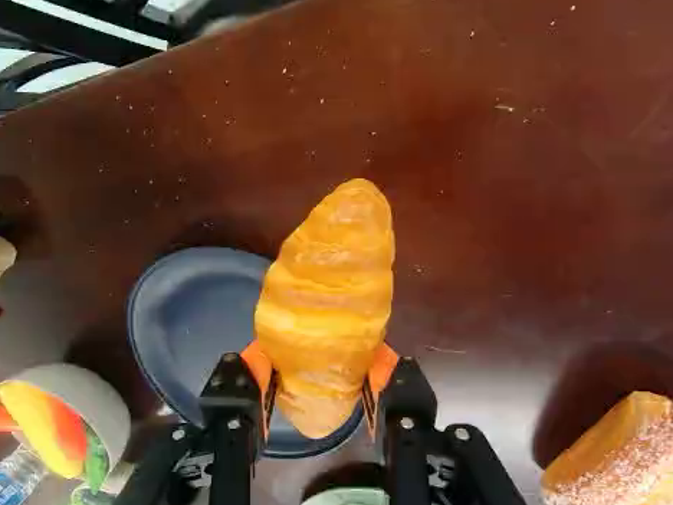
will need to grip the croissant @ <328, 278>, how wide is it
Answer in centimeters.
5.5
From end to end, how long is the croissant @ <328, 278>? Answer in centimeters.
11.7
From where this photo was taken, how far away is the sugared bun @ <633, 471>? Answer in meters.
0.228
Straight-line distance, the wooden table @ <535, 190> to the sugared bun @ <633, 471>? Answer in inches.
7.9
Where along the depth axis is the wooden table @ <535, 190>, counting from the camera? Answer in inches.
8.5
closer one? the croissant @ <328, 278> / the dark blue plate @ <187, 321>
croissant
